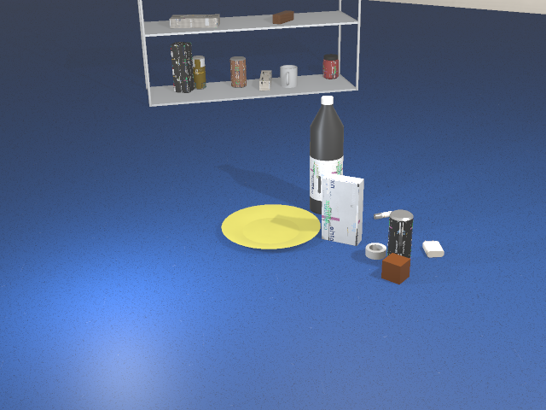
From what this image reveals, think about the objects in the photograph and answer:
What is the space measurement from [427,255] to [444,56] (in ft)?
6.712

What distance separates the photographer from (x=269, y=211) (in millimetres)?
1899

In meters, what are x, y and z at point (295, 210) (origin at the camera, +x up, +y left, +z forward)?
(-0.015, -0.060, 1.892)

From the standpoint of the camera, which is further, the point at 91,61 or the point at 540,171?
the point at 91,61

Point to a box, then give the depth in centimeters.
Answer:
[342,208], 171.3 centimeters

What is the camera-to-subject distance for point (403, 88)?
298.7 cm

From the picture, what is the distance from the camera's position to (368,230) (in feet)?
5.951

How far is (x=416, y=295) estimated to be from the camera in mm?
1529

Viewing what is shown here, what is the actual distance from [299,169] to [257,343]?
2.953 ft

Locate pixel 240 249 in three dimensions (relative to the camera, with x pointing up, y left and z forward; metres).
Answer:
(-0.109, 0.080, 1.732)

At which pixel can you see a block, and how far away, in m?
(396, 268), 1.561 m

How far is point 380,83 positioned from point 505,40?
1107 mm

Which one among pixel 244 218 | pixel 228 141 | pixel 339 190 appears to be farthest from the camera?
pixel 228 141

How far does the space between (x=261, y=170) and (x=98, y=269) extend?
2.296 ft

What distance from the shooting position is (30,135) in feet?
8.310

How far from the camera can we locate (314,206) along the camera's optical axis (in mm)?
1904

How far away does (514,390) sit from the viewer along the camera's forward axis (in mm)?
1246

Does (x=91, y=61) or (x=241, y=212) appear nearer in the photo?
(x=241, y=212)

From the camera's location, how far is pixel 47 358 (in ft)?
4.448
